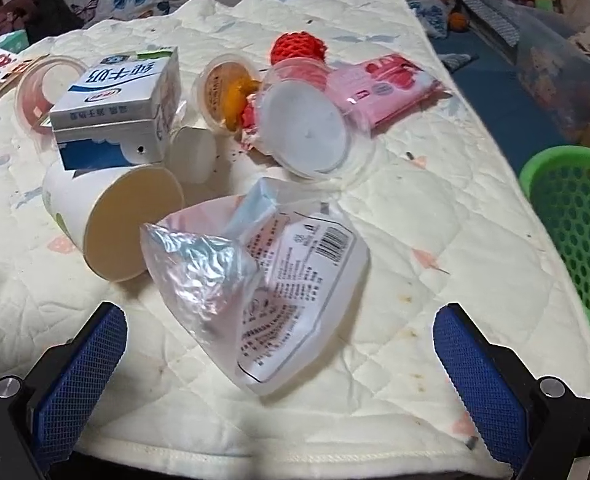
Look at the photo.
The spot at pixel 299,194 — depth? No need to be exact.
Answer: Estimated at 9 inches.
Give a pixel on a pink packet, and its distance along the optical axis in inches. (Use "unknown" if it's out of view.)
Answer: 382,85, 12 inches
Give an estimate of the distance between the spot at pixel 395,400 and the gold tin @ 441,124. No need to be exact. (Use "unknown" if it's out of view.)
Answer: unknown
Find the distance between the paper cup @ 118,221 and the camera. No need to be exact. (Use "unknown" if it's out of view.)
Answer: Close to 7 inches.
